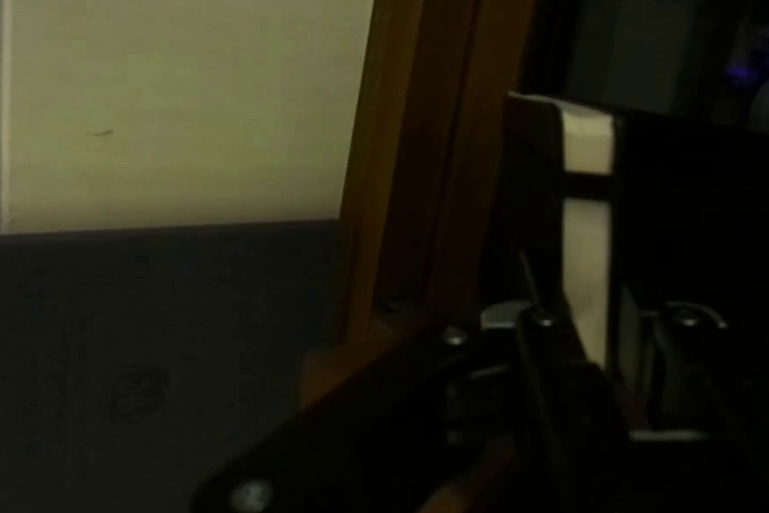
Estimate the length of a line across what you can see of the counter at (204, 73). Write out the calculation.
Real span ~ 13.9 cm
Opposite edges: (3, 73), (361, 73)
Span in the image = 361 - 3 = 358 px
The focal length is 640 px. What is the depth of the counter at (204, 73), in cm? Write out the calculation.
Depth = focal length * real span / span in the image = 640 * 13.9 / 358 = 24.8 cm
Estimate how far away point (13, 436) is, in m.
0.241
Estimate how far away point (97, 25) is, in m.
0.227
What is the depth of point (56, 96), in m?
0.226
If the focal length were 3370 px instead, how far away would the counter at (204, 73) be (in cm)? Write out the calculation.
Depth = focal length * real span / span in the image = 3370 * 13.9 / 358 = 130.8 cm
